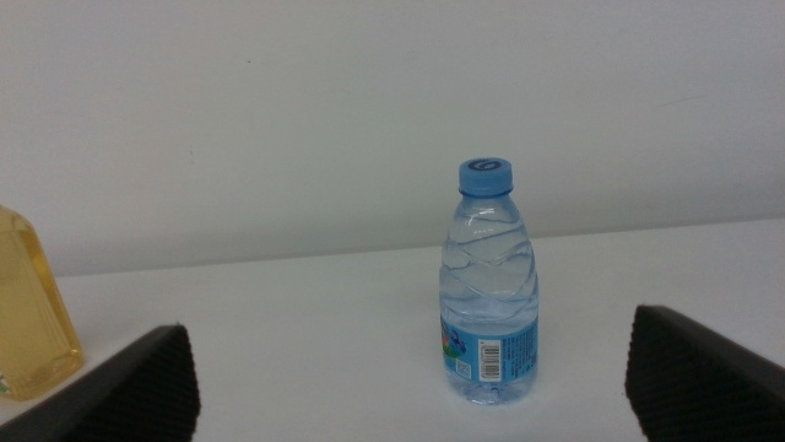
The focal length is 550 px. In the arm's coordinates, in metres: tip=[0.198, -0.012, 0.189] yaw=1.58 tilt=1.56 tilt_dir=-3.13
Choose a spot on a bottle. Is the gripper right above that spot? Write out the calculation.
Bottle: pixel (488, 290)
Going straight down, the gripper lands: below the picture
Error right in the picture ≈ 0.046 m
Error up in the picture ≈ 0.197 m
Picture right, in the arm's axes = (cos(yaw), sin(yaw)) = (cos(1.58), sin(1.58)) = (-0.009, 1.000)
Picture up, in the arm's axes = (-sin(yaw), cos(yaw)) = (-1.000, -0.009)
Move = error right · picture right + error up · picture up = 0.046 · (-0.009, 1.000) + 0.197 · (-1.000, -0.009) = (-0.197, 0.044) m
New position = tip + move = (0.198, -0.012) + (-0.197, 0.044) = (0.001, 0.032) m
Distance to move = √((-0.197)² + 0.044²) = 0.202 m
Lined up (within 0.02 m)? 0.202 ≥ 0.02, so no
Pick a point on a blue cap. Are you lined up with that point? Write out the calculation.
Blue cap: pixel (483, 172)
Going straight down, the gripper lands: below the picture
Error right in the picture ≈ 0.044 m
Error up in the picture ≈ 0.204 m
Picture right, in the arm's axes = (cos(yaw), sin(yaw)) = (cos(1.58), sin(1.58)) = (-0.009, 1.000)
Picture up, in the arm's axes = (-sin(yaw), cos(yaw)) = (-1.000, -0.009)
Move = error right · picture right + error up · picture up = 0.044 · (-0.009, 1.000) + 0.204 · (-1.000, -0.009) = (-0.204, 0.042) m
New position = tip + move = (0.198, -0.012) + (-0.204, 0.042) = (-0.006, 0.030) m
Distance to move = √((-0.204)² + 0.042²) = 0.208 m
Lined up (within 0.02 m)? 0.208 ≥ 0.02, so no
